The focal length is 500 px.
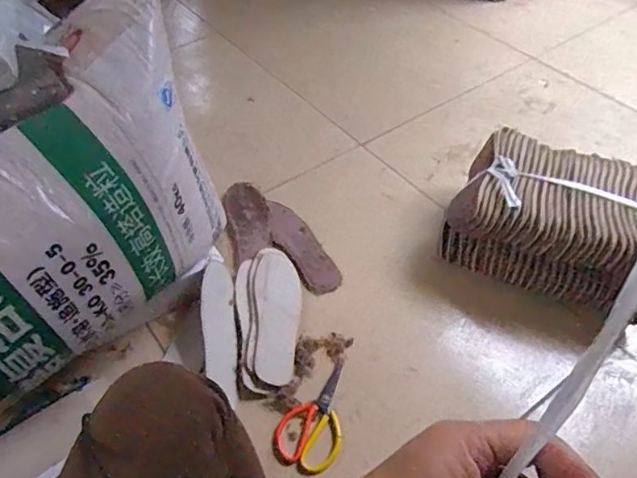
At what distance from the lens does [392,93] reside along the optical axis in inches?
52.56

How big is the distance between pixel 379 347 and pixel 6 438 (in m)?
0.591

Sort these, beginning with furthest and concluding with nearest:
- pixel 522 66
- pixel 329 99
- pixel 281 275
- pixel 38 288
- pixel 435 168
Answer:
pixel 522 66 > pixel 329 99 > pixel 435 168 > pixel 281 275 > pixel 38 288

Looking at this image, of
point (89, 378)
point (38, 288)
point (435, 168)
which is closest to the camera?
point (38, 288)

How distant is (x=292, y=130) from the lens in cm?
124.5

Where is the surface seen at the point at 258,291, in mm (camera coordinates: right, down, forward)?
(-108, 93, 858)

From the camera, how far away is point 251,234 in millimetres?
967

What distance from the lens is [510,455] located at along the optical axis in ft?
0.814

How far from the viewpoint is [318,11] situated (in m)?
1.686

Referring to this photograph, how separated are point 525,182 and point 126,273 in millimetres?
653

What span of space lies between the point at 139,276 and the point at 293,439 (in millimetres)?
326

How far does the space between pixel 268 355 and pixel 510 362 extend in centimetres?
38.9

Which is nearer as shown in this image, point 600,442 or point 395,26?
point 600,442

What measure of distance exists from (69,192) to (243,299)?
368 millimetres

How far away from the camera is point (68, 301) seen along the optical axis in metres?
0.558

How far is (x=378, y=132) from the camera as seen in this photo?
1219mm

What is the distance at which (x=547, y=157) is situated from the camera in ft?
3.051

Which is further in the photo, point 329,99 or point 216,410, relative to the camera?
point 329,99

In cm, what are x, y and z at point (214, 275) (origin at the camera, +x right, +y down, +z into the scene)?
(-17.9, 6.4, 83.1)

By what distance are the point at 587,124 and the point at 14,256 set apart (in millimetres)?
1260

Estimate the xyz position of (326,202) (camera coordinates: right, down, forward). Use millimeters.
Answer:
(11, -72, 1046)

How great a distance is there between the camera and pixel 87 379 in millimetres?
737

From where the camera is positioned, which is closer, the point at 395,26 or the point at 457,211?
the point at 457,211
